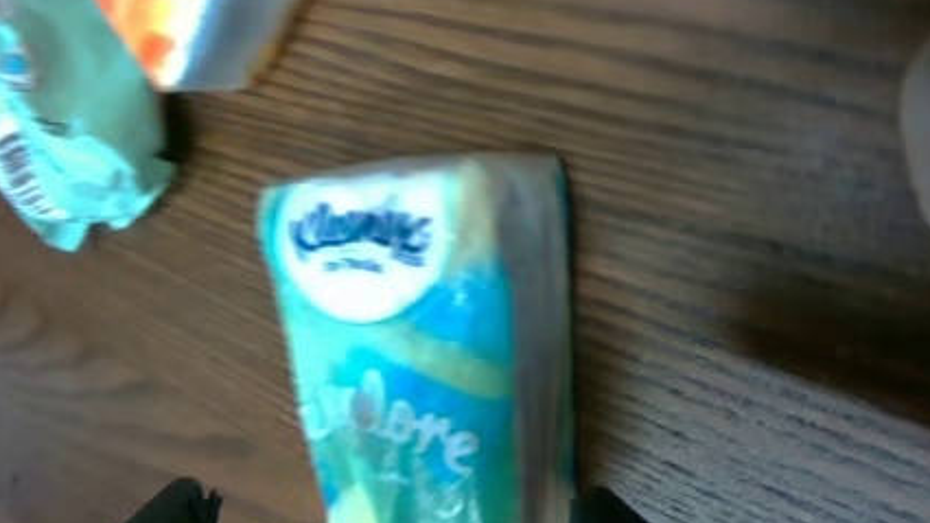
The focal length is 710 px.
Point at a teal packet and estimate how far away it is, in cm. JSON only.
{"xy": [412, 243], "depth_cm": 11.2}
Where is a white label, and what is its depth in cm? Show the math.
Location: (364, 233)
Endpoints: (357, 179), (373, 321)
Size in pixels = sqrt((373 - 357)^2 + (321 - 179)^2) = 143 px
True size: about 2.4 cm
Depth = focal length * true size / size in pixels = 710 * 2.4 / 143 = 11.9 cm
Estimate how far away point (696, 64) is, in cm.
10.9
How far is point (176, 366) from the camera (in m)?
0.213
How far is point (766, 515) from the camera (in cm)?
11.7
